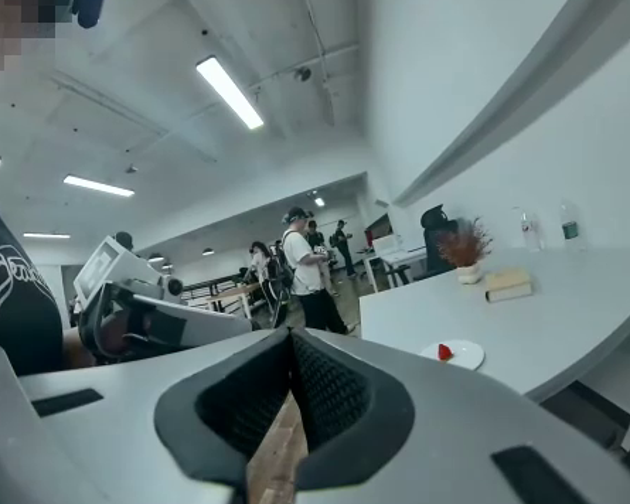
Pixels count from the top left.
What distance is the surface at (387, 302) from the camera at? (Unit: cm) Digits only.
104.3

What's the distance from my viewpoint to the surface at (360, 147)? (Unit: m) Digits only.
3.334

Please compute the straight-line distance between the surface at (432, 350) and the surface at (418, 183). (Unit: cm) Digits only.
206.4

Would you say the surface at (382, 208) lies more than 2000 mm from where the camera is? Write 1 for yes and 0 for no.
1

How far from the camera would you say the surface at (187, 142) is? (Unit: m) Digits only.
2.901

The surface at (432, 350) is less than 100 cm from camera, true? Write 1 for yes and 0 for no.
1

